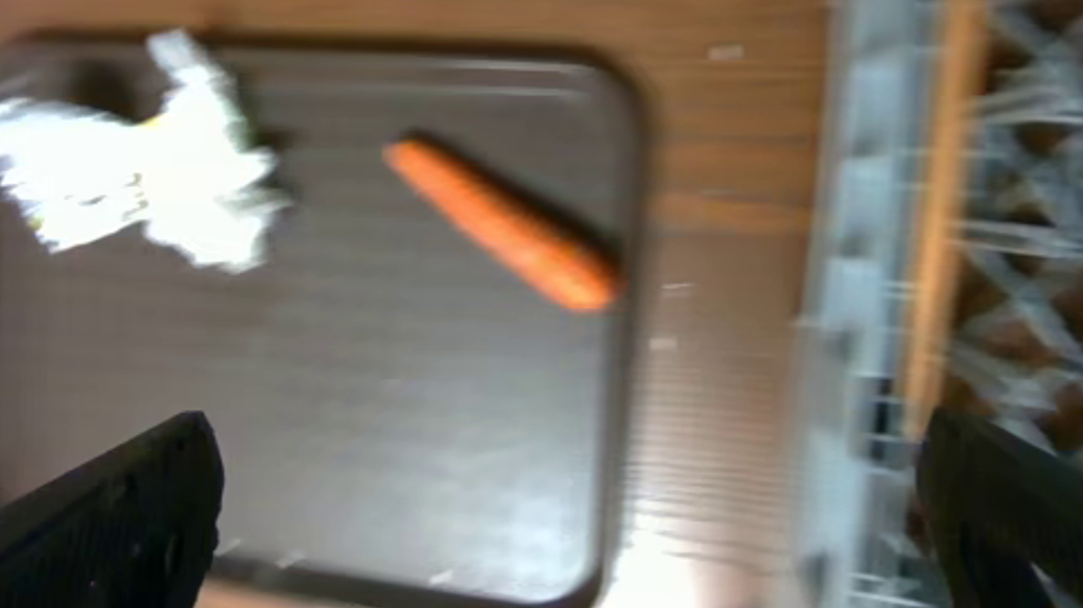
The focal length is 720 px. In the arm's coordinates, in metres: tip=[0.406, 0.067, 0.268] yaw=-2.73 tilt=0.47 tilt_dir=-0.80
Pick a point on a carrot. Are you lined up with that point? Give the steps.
Carrot: pixel (531, 245)
Where the gripper would land: (651, 280)
Error right in the picture ≈ -0.057 m
Error up in the picture ≈ 0.019 m
Picture right, in the arm's axes = (cos(yaw), sin(yaw)) = (cos(-2.73), sin(-2.73)) = (-0.916, -0.400)
Picture up, in the arm's axes = (-sin(yaw), cos(yaw)) = (0.400, -0.916)
Move = error right × picture right + error up × picture up = -0.057 × (-0.916, -0.400) + 0.019 × (0.400, -0.916) = (0.060, 0.005) m
Goal = tip + move = (0.406, 0.067) + (0.060, 0.005) = (0.466, 0.072) m
Length of the move = √(0.060² + 0.005²) = 0.060 m
Lined up (within 0.02 m)? 0.060 ≥ 0.02, so no
